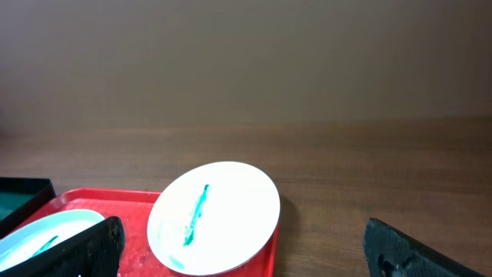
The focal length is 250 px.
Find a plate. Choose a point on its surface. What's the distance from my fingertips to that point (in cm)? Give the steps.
Where the fingertips would meet: pixel (243, 229), depth: about 9.5 cm
Plate: pixel (216, 211), depth: about 36.1 cm
Ahead = object depth - fingertip depth = 36.1 - 9.5 = 26.6 cm
Right of the fingertips: about -3.9 cm
Down from the fingertips: about 7.3 cm
Total distance = sqrt(ahead^2 + right^2 + down^2) = sqrt(26.6^2 + (-3.9)^2 + 7.3^2) = 27.9 cm
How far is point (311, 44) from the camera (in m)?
0.531
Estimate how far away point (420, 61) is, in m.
0.509
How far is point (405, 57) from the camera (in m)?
0.510
